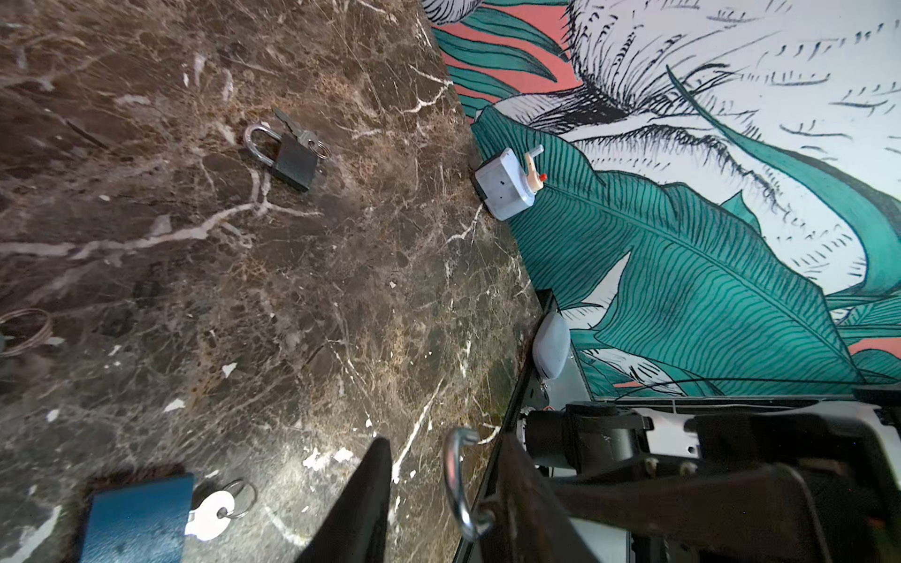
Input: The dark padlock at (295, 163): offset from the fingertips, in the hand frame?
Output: 10.6 cm left, 4.9 cm up and 18.7 cm forward in the hand's frame.
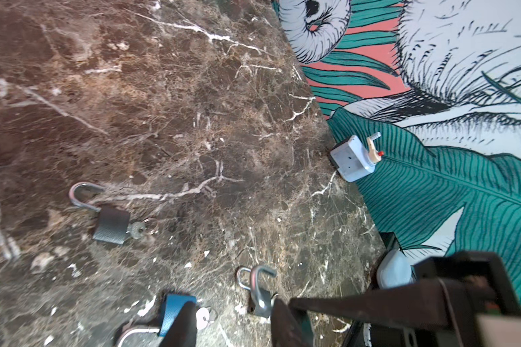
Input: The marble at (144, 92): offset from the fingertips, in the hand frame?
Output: 11.0 cm left, 5.3 cm up and 25.8 cm forward in the hand's frame.
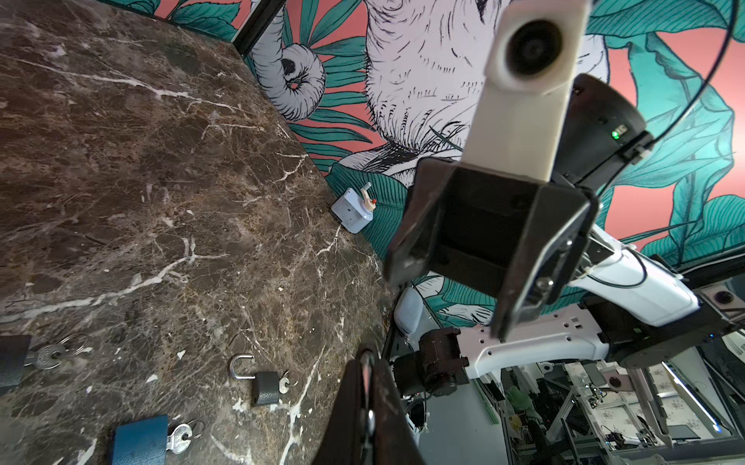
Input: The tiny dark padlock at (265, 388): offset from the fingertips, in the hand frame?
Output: 11.2 cm left, 20.6 cm down and 13.0 cm forward in the hand's frame.
